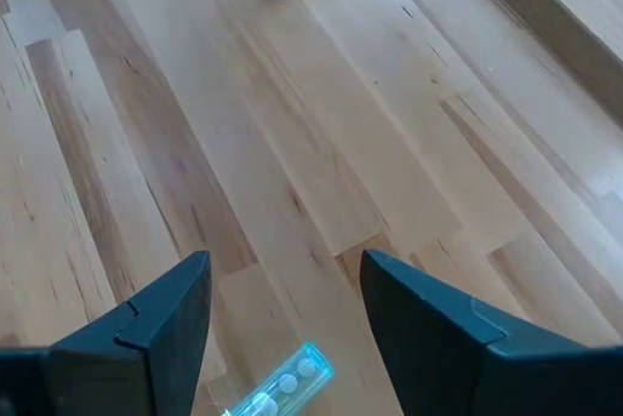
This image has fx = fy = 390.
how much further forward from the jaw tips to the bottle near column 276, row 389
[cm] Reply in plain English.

6.9 centimetres along the approach axis.

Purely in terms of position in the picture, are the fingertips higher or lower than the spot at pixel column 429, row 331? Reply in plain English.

The fingertips are higher in the picture.

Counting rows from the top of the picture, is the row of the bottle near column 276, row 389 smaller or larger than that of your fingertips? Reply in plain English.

The row number is larger for the bottle near column 276, row 389.

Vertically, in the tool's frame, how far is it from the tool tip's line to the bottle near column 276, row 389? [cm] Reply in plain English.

Just 11.9 centimetres down.

